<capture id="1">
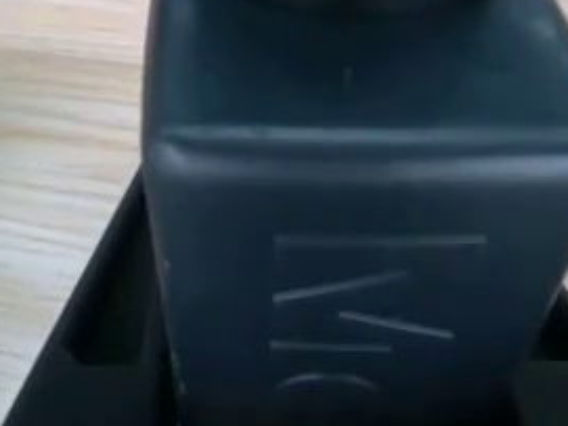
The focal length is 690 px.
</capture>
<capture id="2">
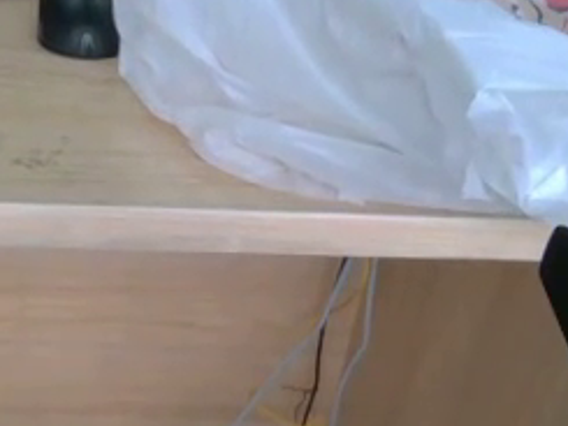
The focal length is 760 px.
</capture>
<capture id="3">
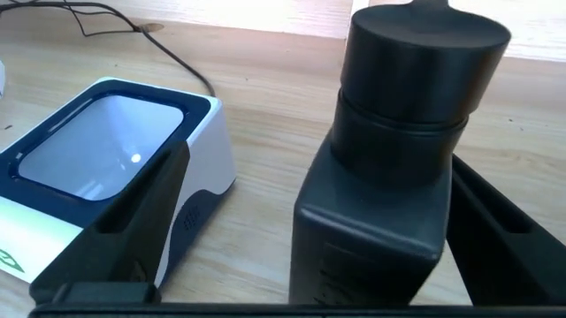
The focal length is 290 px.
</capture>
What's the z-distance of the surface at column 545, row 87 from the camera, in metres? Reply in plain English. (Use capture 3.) Around 0.302 m.
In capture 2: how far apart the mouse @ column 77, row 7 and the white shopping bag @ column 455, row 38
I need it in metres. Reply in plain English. That's roughly 0.213 m.
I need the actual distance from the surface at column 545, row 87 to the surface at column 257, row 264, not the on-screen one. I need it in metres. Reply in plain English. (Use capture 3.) Straight line: 0.348 m.
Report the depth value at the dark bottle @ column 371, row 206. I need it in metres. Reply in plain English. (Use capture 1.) Somewhere near 0.055 m.
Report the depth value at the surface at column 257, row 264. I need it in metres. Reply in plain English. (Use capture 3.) Roughly 0.162 m from the viewpoint.
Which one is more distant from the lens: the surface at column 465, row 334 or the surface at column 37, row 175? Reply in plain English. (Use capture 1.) Farther: the surface at column 37, row 175
